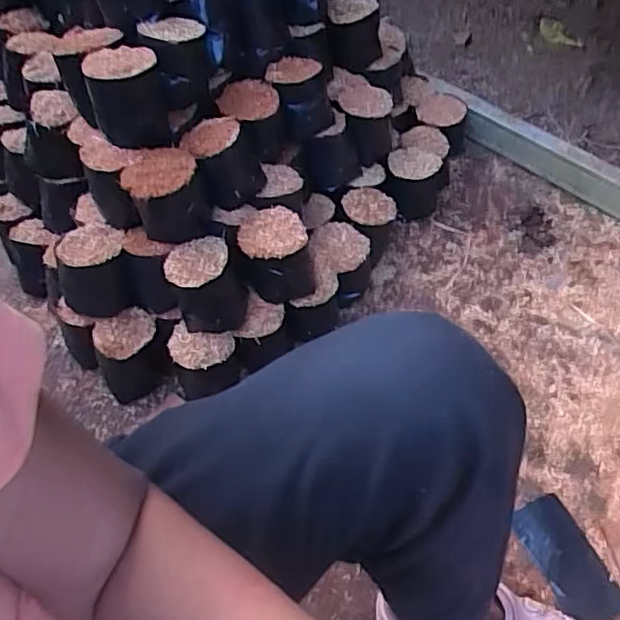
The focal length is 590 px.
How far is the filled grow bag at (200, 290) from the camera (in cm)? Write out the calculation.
Edges: (188, 242), (227, 331)
True size ~ 13.6 cm
Size in the image = sqrt((227 - 188)**2 + (331 - 242)**2) = 97 px
Depth = focal length * true size / size in the image = 590 * 13.6 / 97 = 82.7 cm
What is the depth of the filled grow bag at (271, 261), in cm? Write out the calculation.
Edges: (262, 209), (291, 301)
True size ~ 13.9 cm
Size in the image = sqrt((291 - 262)**2 + (301 - 209)**2) = 96 px
Depth = focal length * true size / size in the image = 590 * 13.9 / 96 = 85.4 cm
